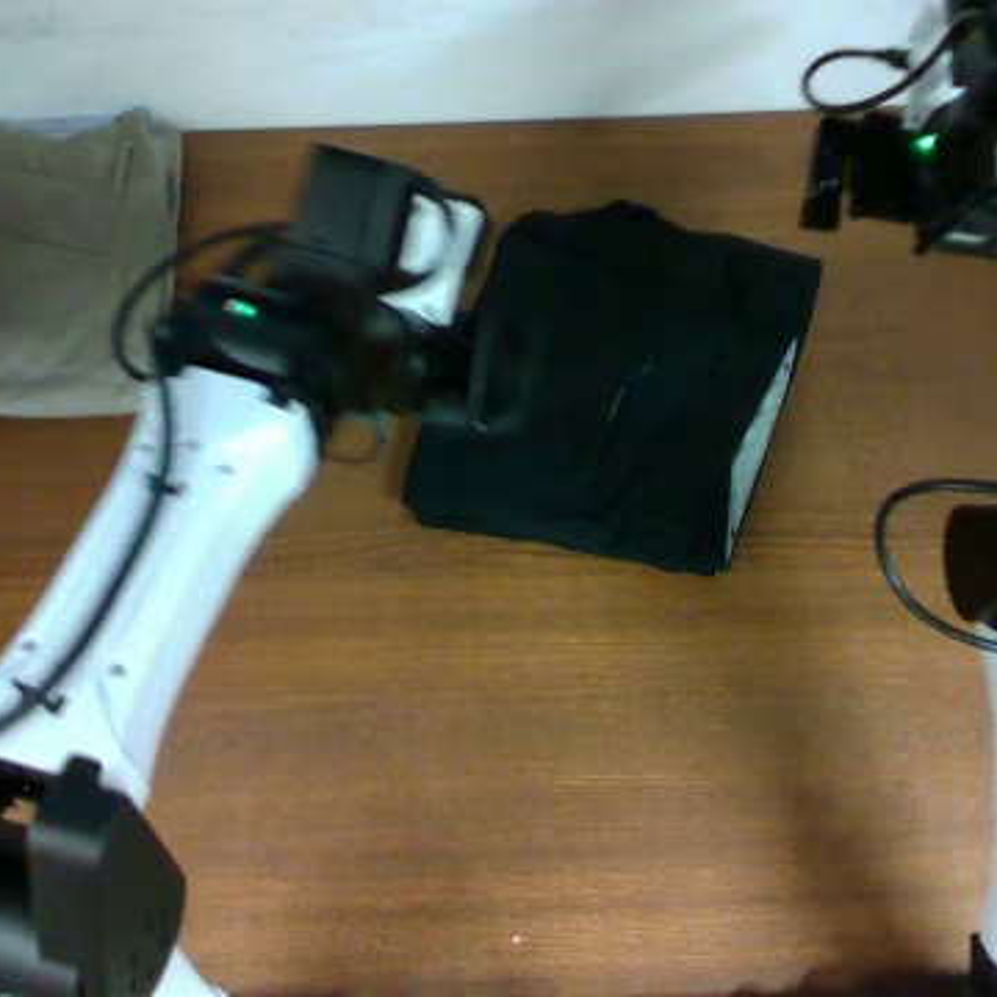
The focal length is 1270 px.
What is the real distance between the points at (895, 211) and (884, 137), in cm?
4.6
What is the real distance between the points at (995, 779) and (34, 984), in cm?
49.8
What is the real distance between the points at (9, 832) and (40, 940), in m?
0.050
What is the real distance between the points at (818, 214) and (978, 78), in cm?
17.4
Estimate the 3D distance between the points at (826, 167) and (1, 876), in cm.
58.7
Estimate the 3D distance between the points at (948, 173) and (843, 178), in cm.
7.9
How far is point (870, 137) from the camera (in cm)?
75.4
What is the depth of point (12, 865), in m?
0.469
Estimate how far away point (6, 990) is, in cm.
45.7
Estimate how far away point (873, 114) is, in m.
0.756
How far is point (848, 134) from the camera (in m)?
0.774
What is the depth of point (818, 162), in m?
0.770
